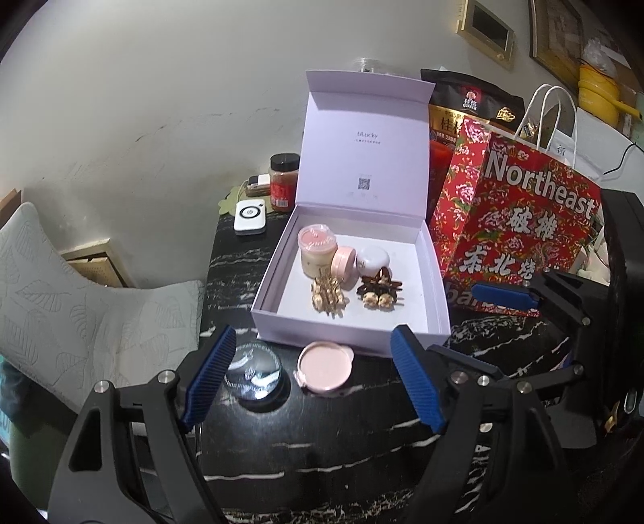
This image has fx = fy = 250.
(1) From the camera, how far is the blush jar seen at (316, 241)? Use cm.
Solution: 33.5 centimetres
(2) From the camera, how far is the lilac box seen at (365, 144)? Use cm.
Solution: 38.3 centimetres
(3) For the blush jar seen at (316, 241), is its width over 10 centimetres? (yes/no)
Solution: No
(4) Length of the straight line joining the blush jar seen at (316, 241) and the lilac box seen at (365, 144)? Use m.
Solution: 0.196 metres
